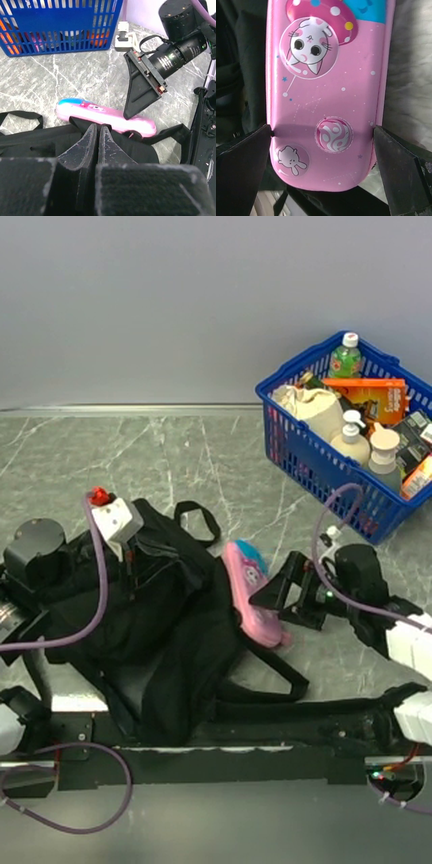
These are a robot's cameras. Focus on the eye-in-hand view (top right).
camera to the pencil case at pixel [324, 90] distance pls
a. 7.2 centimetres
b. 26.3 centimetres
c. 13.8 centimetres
c

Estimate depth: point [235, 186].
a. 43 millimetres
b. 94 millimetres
b

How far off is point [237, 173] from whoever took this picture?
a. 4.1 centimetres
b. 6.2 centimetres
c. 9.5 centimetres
c

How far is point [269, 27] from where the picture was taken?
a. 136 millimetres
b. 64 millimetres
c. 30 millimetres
a

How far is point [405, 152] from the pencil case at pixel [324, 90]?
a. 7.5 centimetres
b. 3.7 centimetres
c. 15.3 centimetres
a

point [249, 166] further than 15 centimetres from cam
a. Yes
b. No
b

